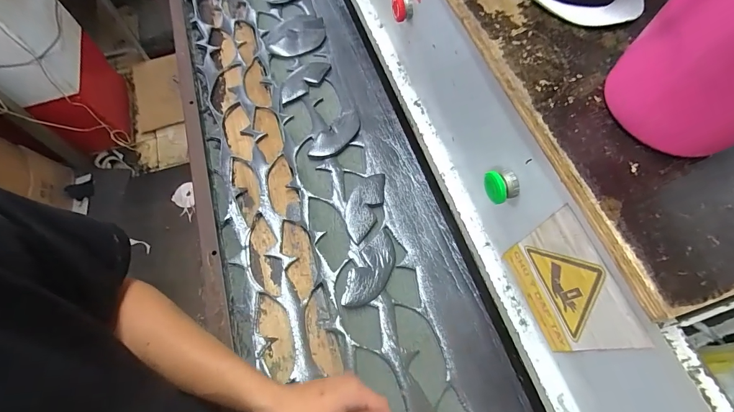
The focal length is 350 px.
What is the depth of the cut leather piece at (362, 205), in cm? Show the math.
Endpoints: (383, 173), (356, 244)
Real size: about 13.4 cm
Apparent size = sqrt((383 - 356)^2 + (244 - 173)^2) = 76 px
Distance from the camera = focal length * real size / apparent size = 350 * 13.4 / 76 = 61.7 cm
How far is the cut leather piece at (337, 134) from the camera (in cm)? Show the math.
Endpoints: (313, 128), (359, 128)
Real size: about 9.2 cm
Apparent size = 359 - 313 = 46 px
Distance from the camera = focal length * real size / apparent size = 350 * 9.2 / 46 = 70.0 cm
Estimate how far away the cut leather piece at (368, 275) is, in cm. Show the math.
Endpoints: (388, 232), (346, 308)
Real size: about 14.1 cm
Apparent size = sqrt((388 - 346)^2 + (308 - 232)^2) = 87 px
Distance from the camera = focal length * real size / apparent size = 350 * 14.1 / 87 = 56.7 cm
